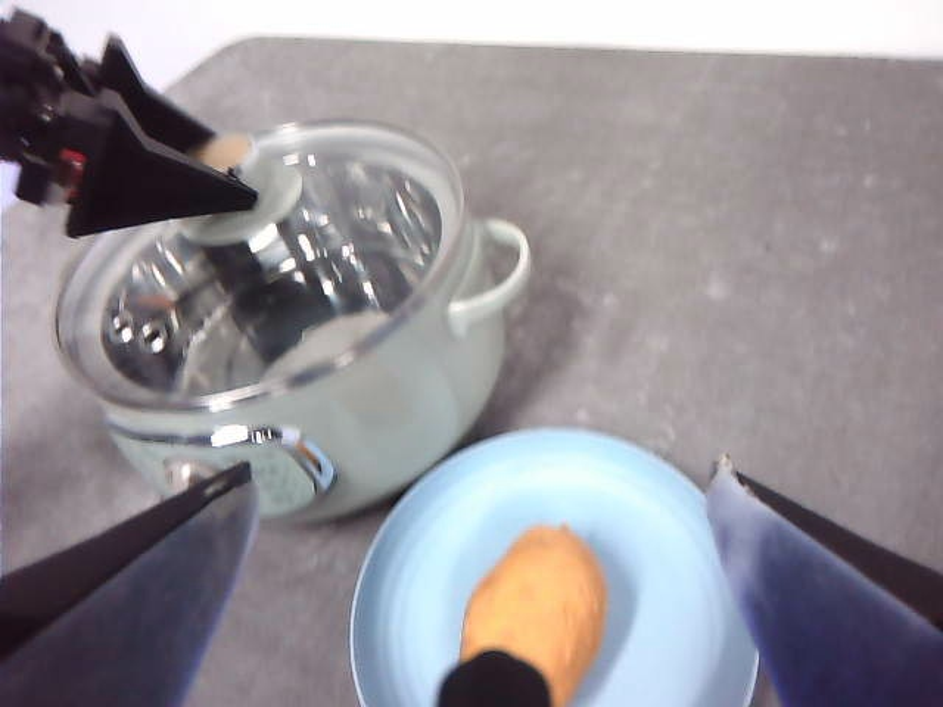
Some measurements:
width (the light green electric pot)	221 mm.
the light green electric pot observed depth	489 mm.
